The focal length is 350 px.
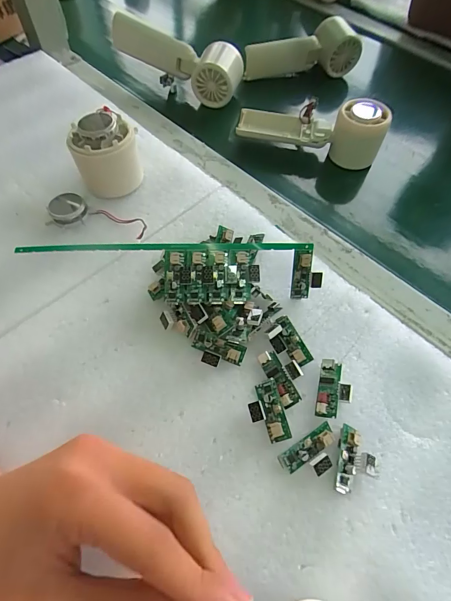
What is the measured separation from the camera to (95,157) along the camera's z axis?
0.929 ft

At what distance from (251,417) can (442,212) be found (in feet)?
3.23

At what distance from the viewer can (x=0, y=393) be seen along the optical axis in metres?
0.23

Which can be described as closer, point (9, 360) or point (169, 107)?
point (9, 360)

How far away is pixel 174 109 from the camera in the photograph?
513 mm

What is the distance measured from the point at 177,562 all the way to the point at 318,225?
0.996 feet

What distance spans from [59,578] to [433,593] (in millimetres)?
194

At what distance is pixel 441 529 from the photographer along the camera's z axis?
20.8 cm

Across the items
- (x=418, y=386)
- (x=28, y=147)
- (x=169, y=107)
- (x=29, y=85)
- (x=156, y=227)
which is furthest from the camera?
(x=169, y=107)

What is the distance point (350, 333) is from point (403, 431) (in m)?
0.07

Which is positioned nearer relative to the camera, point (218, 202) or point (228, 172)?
point (218, 202)

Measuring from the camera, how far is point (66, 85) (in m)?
0.40

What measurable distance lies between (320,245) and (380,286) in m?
0.07

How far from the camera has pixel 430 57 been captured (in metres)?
0.58

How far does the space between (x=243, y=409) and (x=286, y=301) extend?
9.0 centimetres

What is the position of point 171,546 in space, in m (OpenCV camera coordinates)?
(-0.022, 0.102, 0.144)

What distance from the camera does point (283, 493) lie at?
209 mm

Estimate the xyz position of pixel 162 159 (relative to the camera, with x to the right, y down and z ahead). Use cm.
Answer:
(-6.3, -14.0, 34.5)

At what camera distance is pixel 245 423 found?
0.22 meters

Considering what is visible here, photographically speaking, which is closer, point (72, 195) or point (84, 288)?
point (84, 288)

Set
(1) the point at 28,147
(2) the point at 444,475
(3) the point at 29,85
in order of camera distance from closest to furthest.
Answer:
(2) the point at 444,475, (1) the point at 28,147, (3) the point at 29,85

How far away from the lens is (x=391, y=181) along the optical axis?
1053mm

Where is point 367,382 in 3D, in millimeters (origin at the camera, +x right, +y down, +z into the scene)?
(101, 58, 247)
